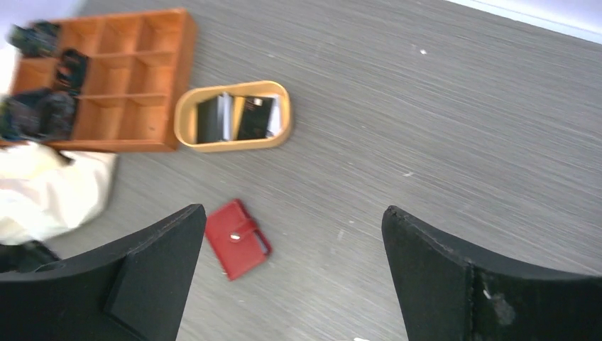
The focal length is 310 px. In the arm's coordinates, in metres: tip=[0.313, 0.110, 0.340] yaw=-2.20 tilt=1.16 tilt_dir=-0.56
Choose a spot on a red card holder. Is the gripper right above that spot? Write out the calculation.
Red card holder: at (241, 246)
Where the gripper would land: (330, 246)
Gap right in the picture ≈ -0.129 m
Gap up in the picture ≈ 0.001 m
Picture right, in the arm's axes = (cos(yaw), sin(yaw)) = (cos(-2.20), sin(-2.20)) = (-0.589, -0.808)
Picture up, in the arm's axes = (-sin(yaw), cos(yaw)) = (0.808, -0.589)
Move = gap right · picture right + gap up · picture up = -0.129 · (-0.589, -0.808) + 0.001 · (0.808, -0.589) = (0.077, 0.104) m
Target = tip + move = (0.313, 0.110) + (0.077, 0.104) = (0.390, 0.214) m
Length of the move = √(0.077² + 0.104²) = 0.129 m
Lined up (within 0.02 m)? 0.129 ≥ 0.02, so no
